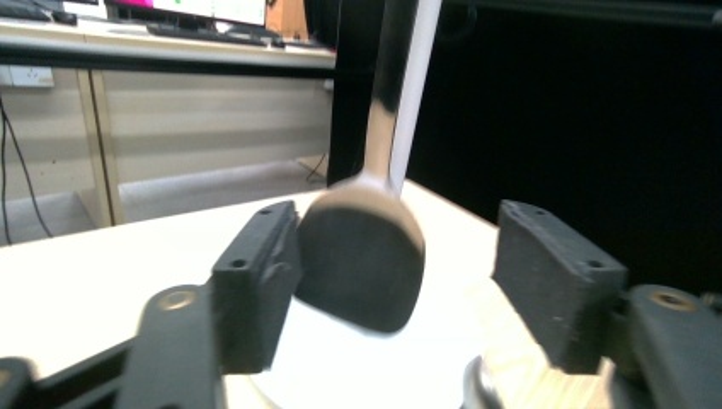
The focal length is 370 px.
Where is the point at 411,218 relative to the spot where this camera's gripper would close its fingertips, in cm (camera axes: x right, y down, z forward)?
(2.1, 0.2, 11.9)

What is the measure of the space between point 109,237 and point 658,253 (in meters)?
1.169

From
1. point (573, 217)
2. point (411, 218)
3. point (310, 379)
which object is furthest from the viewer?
point (573, 217)

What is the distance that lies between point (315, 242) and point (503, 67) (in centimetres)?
113.8

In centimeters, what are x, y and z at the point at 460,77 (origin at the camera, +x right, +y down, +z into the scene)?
(34.6, -44.4, 128.9)

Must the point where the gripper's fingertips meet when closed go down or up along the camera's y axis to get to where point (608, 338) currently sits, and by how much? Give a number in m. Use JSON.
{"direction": "down", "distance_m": 0.019}

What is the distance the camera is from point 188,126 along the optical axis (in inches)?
54.76

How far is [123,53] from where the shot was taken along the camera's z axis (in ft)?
2.756

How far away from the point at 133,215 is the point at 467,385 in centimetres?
160.0

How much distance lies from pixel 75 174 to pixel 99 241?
3.512 feet

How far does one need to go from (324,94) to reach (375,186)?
163.4 cm

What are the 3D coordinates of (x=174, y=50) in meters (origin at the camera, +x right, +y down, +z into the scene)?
(-0.622, -0.513, 1.221)

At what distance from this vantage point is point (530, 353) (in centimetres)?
32.9

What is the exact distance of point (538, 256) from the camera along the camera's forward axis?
86mm

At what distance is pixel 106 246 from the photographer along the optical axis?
1.207 ft

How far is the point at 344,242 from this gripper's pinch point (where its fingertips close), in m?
0.126

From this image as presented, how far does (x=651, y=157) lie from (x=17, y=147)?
172.9 centimetres

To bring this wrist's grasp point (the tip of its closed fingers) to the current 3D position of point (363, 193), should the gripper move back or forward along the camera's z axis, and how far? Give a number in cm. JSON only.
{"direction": "forward", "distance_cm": 12.2}

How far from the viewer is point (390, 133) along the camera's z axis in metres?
0.240

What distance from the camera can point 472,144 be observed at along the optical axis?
1.291m

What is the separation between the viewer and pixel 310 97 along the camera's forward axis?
1.731 meters

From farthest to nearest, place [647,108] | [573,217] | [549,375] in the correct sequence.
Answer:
[573,217] > [647,108] > [549,375]

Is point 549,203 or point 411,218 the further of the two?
point 549,203

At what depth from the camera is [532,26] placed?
1.076m

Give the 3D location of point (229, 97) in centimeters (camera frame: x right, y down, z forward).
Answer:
(-52.4, -42.1, 145.5)

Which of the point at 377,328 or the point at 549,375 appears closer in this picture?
the point at 377,328
